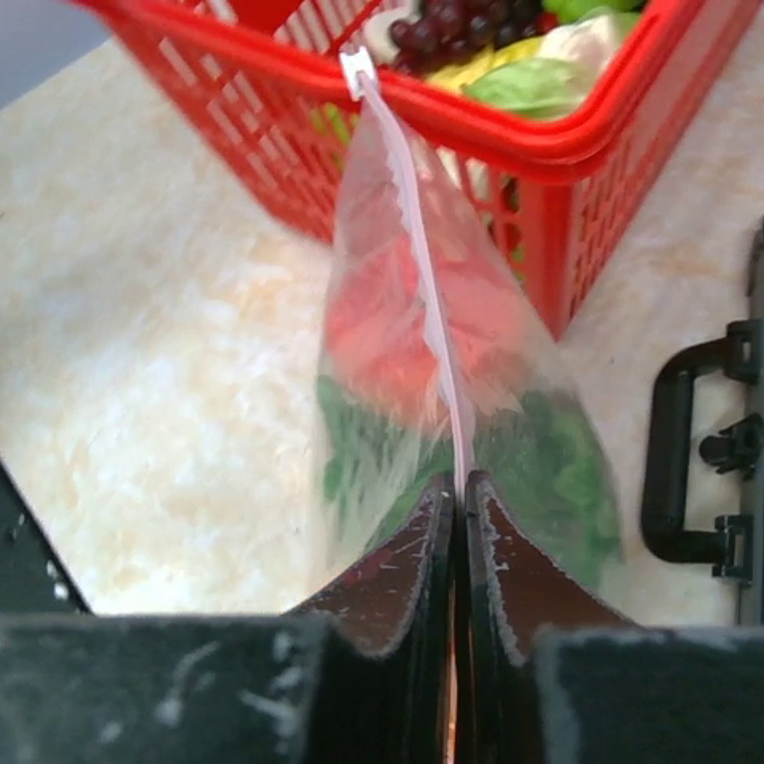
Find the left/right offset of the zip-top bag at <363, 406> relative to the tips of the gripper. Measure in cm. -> Approximately 3.6 cm to the left.
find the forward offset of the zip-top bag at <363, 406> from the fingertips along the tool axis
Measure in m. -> Approximately 0.066 m.
